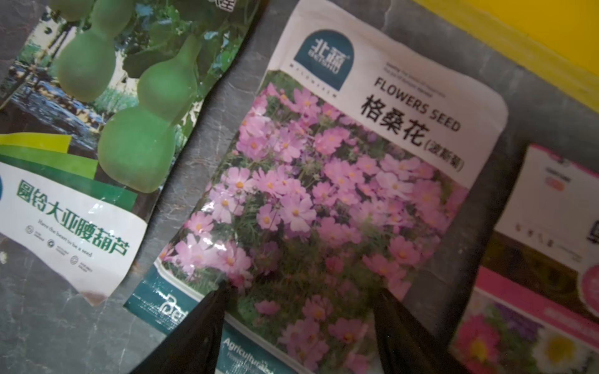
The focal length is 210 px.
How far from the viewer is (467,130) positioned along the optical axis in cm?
9.5

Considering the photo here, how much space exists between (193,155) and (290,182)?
0.052 metres

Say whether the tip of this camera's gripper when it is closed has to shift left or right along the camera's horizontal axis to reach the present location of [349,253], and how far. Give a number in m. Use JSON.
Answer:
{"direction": "right", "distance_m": 0.024}

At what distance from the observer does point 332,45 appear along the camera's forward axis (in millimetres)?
100

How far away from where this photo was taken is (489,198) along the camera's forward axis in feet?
0.317

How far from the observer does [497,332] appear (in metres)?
0.092

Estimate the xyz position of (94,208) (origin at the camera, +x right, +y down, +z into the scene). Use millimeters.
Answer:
(-102, 12, 107)

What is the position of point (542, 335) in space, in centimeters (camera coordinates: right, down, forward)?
(10.8, 6.2, 9.2)

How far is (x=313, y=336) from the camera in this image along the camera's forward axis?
0.094 metres

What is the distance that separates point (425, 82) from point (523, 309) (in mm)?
104

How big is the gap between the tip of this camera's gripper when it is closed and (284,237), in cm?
2.8

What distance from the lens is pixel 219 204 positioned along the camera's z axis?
0.321 feet

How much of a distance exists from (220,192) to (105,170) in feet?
0.208

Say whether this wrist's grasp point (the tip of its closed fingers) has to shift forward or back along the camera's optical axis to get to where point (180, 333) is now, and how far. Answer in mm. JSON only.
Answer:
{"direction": "back", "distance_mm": 27}

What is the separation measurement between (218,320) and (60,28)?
16.5 cm

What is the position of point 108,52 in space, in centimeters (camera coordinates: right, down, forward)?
(-9.8, -6.4, 11.0)

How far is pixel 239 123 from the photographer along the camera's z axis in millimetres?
106

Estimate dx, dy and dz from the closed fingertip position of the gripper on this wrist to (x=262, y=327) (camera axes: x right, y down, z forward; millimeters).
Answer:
(-16, 11, 1)

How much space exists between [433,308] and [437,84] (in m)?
0.096

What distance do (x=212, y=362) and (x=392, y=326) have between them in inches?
2.84

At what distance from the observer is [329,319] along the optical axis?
0.094 m

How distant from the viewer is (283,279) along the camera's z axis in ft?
0.313
